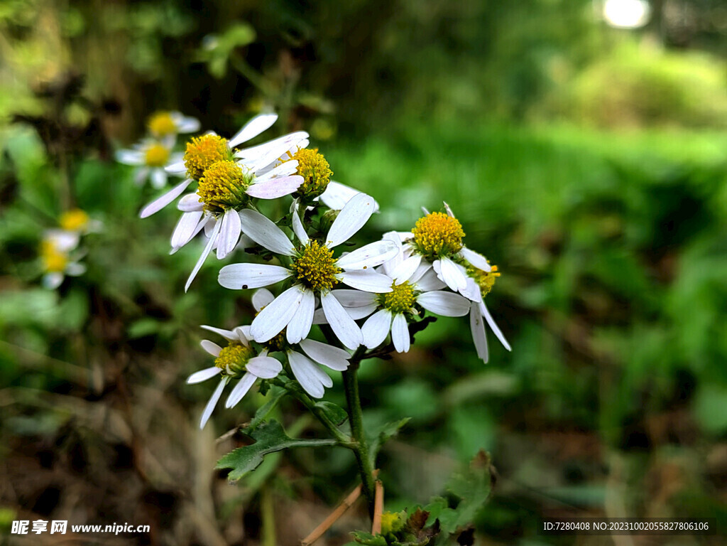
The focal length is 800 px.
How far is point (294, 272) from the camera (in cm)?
13.7
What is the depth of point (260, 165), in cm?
14.0
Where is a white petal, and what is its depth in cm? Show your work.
Location: (250, 275)
Endpoints: (217, 277), (292, 273)
Size in the image = √((292 - 217)² + (277 - 273)²) = 75 px
True size ≈ 1.2 cm
Distance from the camera = focal length · true size / size in the image = 800 · 1.2 / 75 = 12.8 cm
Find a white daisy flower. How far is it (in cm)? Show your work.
Location: (310, 274)
Endpoints: (226, 286), (392, 243)
Size in the image = √((392 - 226)² + (286 - 243)²) = 171 px
True size ≈ 2.9 cm
Distance from the camera = focal length · true size / size in the image = 800 · 2.9 / 171 = 13.6 cm
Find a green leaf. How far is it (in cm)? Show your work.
Location: (262, 448)
Endpoints: (216, 466), (334, 440)
Size in the image = √((334 - 216)² + (466 - 440)²) = 121 px
True size ≈ 2.1 cm
Distance from the camera = focal length · true size / size in the image = 800 · 2.1 / 121 = 13.9 cm
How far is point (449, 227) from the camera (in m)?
0.144
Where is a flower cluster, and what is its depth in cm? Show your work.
Location: (312, 262)
Endpoints: (167, 192), (507, 346)
Size in the image = √((507 - 167)² + (346 - 192)²) = 373 px
True size ≈ 6.5 cm
Distance from the camera = focal length · true size / size in the image = 800 · 6.5 / 373 = 13.9 cm
